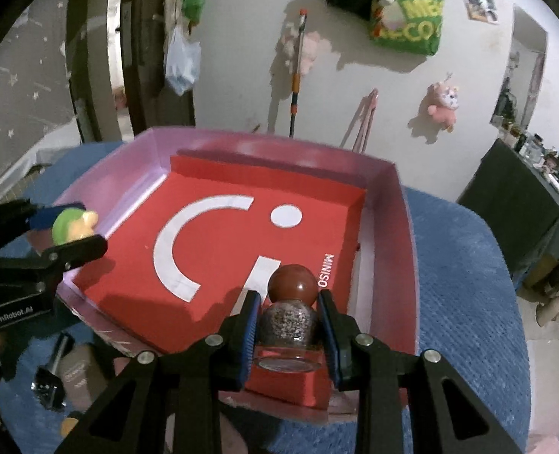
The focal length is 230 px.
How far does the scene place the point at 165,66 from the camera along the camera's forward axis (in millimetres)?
660

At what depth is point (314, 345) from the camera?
9.0cm

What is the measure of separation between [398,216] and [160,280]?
0.688ft

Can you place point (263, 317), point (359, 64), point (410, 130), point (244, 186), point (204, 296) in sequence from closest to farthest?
point (263, 317)
point (204, 296)
point (244, 186)
point (359, 64)
point (410, 130)

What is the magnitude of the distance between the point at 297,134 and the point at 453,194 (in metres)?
1.05

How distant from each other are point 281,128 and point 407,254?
128.1cm

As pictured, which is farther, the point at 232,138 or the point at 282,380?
the point at 232,138

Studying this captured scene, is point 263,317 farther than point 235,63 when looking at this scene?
No

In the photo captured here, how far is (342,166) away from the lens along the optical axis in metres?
0.23

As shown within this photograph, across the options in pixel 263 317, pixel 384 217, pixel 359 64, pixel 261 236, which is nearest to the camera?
pixel 263 317

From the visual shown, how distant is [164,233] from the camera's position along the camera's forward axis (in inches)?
8.75

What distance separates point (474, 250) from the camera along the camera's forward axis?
0.23 metres

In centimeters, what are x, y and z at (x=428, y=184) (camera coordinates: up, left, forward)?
(26.9, -89.9, 118.2)

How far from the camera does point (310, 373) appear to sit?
0.441ft

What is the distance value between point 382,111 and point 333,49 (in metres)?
0.41

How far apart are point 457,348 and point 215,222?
269 mm

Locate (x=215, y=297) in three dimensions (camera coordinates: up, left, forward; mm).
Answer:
(-56, 52, 176)

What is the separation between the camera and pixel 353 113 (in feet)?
3.53

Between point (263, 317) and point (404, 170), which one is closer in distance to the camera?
point (263, 317)

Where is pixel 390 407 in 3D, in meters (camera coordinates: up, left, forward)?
(-0.047, -0.029, 0.042)

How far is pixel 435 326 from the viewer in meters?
0.16

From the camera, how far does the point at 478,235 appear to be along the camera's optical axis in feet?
0.82

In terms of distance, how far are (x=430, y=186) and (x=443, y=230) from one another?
119.6 cm
